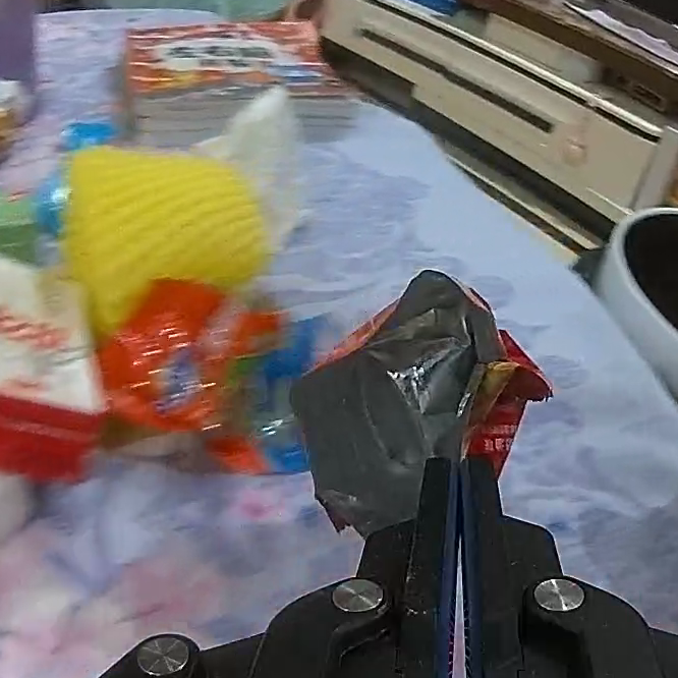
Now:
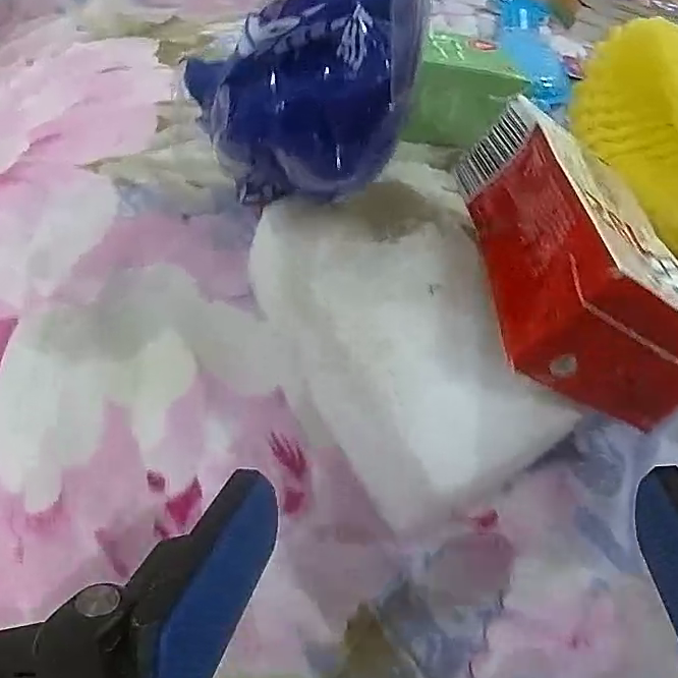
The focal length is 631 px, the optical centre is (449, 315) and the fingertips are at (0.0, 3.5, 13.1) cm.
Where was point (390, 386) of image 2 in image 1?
out of view
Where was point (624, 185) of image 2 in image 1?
[75, 294]
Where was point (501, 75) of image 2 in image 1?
[8, 226]
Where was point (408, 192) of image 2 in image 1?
out of view
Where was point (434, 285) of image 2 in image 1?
out of view
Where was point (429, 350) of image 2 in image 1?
out of view
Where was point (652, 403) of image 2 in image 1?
[60, 463]
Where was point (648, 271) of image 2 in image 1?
[37, 366]
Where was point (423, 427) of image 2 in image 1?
out of view
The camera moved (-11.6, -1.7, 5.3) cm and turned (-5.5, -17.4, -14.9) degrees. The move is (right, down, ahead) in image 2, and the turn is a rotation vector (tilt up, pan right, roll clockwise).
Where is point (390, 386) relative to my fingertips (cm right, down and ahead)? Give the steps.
In image 1: out of view, so can't triangulate
Estimated depth ≈ 12.0 cm
Right of the camera = (x - centre x) × depth / focal length = (390 - 449) × 12.0 / 631 = -1.1 cm
Down from the camera = (y - centre y) × depth / focal length = (386 - 315) × 12.0 / 631 = 1.4 cm
From the fingertips = (right, down, depth) - fingertips = (-1.1, 1.4, 12.0) - (0.0, 3.5, 13.1) = (-1.1, -2.1, -1.1) cm
Would closing now pinch that exact spot? no
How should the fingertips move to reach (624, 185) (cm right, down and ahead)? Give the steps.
In image 1: (75, 294)
Lens distortion: too large to triangulate
Estimated depth ≈ 17.0 cm
Right of the camera ≈ 4.9 cm
Down from the camera ≈ -3.7 cm
From the fingertips = (right, down, depth) - fingertips = (4.9, -3.7, 17.0) - (0.0, 3.5, 13.1) = (4.9, -7.2, 3.9) cm
Would closing now pinch that exact spot? no
